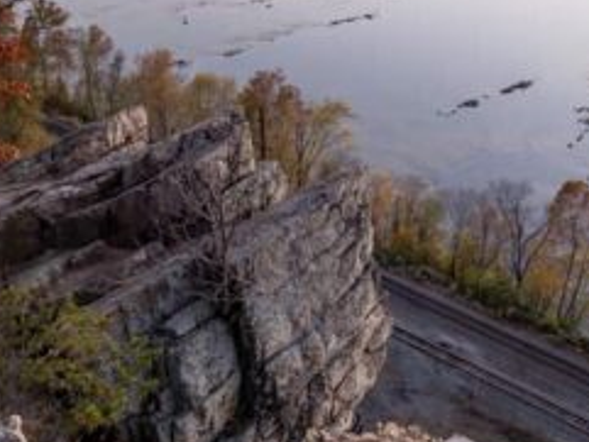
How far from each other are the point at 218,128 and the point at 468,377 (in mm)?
17812

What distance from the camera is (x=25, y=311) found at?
11.2 m

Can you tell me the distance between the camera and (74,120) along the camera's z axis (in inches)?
1789

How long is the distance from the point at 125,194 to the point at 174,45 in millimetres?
42564

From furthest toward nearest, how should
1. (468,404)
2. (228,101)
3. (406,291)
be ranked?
(228,101) → (406,291) → (468,404)

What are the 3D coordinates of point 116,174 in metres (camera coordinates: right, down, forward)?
(-3.57, -0.95, 15.88)

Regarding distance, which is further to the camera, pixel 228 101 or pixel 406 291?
pixel 228 101

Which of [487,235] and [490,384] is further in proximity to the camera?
[487,235]

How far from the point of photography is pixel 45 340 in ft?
36.2

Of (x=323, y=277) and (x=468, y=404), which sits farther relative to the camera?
(x=468, y=404)

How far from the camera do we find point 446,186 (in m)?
41.4

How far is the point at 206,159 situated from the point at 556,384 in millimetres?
20060

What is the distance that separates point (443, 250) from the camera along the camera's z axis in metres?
37.9

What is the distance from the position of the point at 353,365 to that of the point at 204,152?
5156mm

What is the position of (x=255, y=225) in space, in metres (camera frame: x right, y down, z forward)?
(-0.73, 0.06, 14.85)

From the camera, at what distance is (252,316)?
45.3ft

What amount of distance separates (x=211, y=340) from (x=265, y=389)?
142cm

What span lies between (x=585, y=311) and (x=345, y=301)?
74.6 ft

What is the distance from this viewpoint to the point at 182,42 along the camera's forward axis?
56.2 metres

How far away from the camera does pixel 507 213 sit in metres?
37.9

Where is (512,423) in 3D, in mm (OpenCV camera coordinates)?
(7373, 6804, 28459)

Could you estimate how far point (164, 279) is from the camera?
13169 millimetres

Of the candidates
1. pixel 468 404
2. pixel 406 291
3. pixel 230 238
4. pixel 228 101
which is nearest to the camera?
pixel 230 238
